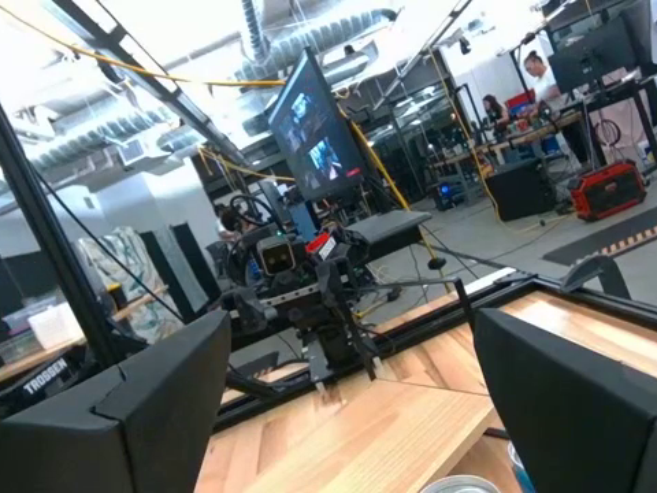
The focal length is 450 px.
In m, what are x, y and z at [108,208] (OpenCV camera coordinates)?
(-2.587, -0.442, 5.112)

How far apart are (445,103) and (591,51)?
1689 mm

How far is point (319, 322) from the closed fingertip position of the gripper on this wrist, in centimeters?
66.4

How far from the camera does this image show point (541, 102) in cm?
464.6

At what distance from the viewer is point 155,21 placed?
380.0 centimetres

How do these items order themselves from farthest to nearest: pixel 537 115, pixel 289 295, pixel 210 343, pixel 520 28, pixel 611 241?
1. pixel 520 28
2. pixel 537 115
3. pixel 611 241
4. pixel 289 295
5. pixel 210 343

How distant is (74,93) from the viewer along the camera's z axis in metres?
4.183

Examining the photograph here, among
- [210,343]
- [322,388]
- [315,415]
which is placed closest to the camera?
[210,343]

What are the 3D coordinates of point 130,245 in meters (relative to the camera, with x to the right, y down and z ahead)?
(-2.001, -0.006, 4.399)

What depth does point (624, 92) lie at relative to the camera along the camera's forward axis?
160.61 inches

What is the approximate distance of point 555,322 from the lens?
65.5 cm

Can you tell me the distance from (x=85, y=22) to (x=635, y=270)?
160.08 inches

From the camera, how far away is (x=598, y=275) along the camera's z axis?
0.705 metres

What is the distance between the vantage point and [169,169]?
17.264ft

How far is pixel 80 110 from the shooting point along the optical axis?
4.483 m

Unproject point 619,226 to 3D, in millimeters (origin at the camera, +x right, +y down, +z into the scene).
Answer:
(2263, -154, 3492)

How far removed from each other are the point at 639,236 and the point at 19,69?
196.52 inches

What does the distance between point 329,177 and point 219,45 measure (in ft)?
12.115

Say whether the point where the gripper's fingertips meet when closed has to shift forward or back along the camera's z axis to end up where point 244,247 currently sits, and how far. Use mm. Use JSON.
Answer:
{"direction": "forward", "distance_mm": 585}

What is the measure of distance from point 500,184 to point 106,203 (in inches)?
173.95

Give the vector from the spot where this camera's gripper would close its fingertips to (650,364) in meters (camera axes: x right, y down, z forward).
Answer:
(0.339, 0.108, 0.371)

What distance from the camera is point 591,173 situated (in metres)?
3.854

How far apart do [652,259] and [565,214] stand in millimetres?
1660

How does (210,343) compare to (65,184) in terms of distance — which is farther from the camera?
(65,184)

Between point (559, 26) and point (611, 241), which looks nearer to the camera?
point (611, 241)

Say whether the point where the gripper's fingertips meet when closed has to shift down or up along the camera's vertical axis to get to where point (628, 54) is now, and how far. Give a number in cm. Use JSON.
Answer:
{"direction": "up", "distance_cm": 169.6}

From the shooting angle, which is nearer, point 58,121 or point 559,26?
point 58,121
